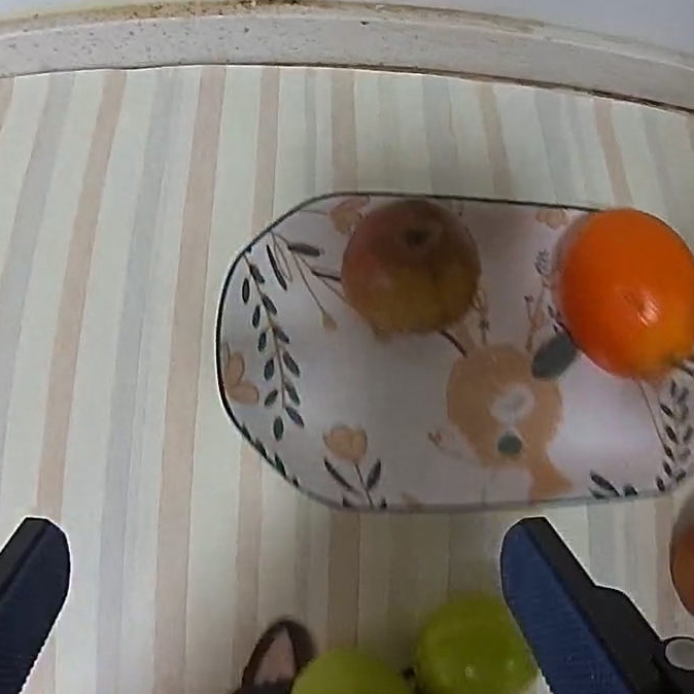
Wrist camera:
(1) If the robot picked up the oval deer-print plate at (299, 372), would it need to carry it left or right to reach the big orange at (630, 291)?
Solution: right
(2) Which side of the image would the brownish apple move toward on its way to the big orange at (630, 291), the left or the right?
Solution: right
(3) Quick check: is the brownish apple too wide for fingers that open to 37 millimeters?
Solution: yes
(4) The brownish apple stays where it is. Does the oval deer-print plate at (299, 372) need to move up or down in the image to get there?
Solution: up
